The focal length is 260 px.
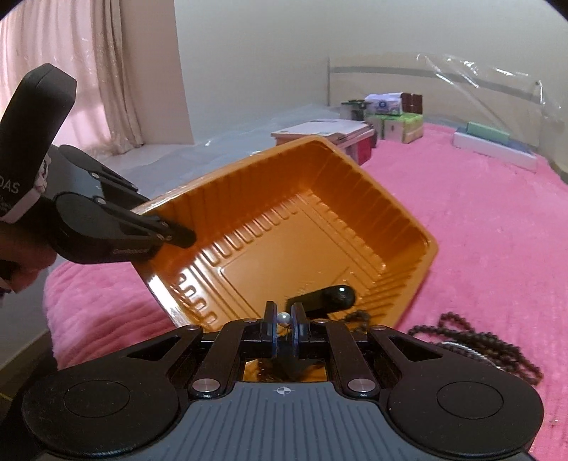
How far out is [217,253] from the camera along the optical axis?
0.26m

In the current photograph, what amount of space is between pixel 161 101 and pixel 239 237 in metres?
1.27

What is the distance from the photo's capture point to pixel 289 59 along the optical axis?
1358mm

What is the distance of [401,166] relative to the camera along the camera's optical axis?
0.60m

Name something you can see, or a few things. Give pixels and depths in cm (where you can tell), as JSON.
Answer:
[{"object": "orange tray", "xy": [319, 199], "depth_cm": 33.8}, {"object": "small silver bead", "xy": [283, 318]}]

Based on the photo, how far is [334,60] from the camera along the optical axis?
1.62m

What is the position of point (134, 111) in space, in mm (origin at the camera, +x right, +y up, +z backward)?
(-983, 883, -1376)

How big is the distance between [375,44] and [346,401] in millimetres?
2081

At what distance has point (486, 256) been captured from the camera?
29.8cm

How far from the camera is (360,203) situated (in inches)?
12.22

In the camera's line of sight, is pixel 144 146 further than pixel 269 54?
Yes

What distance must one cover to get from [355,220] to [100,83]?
182.1 cm

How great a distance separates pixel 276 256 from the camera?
27.4 cm

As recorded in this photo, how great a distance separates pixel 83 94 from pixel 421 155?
6.234ft

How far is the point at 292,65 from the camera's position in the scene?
1394 millimetres

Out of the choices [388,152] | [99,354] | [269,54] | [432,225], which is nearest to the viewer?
[99,354]

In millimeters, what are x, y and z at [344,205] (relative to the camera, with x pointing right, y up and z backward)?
(78, 50, -323)

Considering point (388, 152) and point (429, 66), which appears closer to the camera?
point (388, 152)
